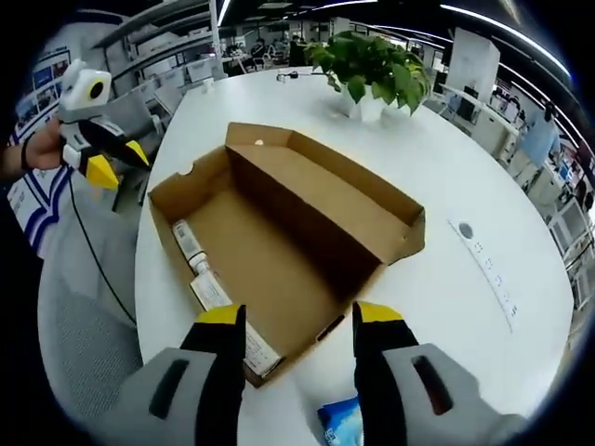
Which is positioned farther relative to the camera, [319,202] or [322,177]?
[322,177]

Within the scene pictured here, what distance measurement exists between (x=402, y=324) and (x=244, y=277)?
0.689 ft

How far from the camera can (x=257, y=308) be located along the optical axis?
21.7cm

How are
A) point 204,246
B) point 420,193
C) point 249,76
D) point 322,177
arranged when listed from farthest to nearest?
point 249,76 > point 420,193 > point 322,177 > point 204,246

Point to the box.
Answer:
(278, 231)

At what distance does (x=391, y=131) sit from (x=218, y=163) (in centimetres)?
48.8

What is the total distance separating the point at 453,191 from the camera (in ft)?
1.114

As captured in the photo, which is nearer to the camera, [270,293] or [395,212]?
[270,293]

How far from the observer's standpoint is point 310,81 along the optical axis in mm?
874

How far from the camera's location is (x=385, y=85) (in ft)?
1.232

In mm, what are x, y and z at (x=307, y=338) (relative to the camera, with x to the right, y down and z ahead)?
(10, 135, 193)

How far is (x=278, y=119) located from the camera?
538 millimetres

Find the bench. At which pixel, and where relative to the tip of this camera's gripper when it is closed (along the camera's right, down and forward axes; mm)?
(446, 158), offset (413, -231, 295)

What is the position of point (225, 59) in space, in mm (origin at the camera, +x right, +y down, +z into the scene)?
(-1840, -4046, 3462)

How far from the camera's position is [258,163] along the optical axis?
0.255 metres

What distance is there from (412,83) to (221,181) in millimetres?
509

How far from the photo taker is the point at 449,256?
9.81 inches

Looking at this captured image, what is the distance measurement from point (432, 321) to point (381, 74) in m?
0.531

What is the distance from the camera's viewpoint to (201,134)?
1.696ft
